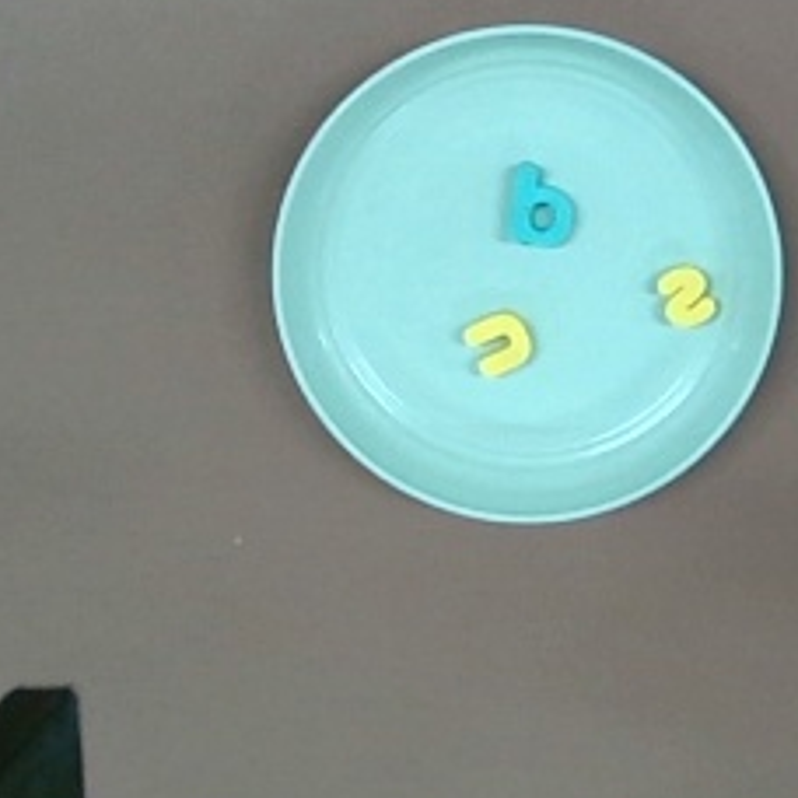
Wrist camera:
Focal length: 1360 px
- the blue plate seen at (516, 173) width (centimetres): 19.9
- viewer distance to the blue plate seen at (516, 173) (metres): 0.540
